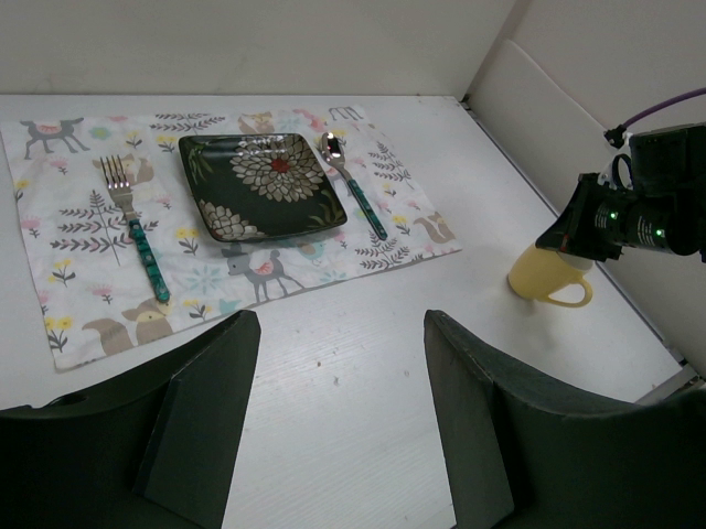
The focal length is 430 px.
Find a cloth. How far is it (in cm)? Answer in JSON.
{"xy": [102, 311], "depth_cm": 44.1}
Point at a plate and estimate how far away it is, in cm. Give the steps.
Pixel: (260, 186)
Opposite edges: (191, 189), (331, 185)
Apparent size = √((331 − 191)² + (189 − 185)²) = 140 px
True size ≈ 19.2 cm
Distance = focal length × true size / apparent size = 430 × 19.2 / 140 = 59.0 cm
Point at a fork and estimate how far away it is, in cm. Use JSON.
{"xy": [116, 179], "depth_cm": 53.9}
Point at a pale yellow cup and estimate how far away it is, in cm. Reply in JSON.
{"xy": [541, 272], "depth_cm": 59.7}
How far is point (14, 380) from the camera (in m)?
0.382
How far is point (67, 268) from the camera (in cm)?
45.5
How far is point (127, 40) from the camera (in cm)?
58.1
